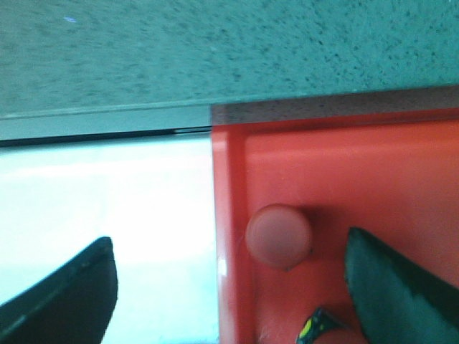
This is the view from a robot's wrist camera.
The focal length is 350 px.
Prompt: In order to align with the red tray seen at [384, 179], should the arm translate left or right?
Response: Right

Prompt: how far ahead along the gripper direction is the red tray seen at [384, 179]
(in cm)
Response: About 14.7 cm

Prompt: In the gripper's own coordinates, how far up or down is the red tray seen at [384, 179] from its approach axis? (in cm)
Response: Down: 3.3 cm

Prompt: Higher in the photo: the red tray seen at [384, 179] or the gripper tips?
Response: The red tray seen at [384, 179]

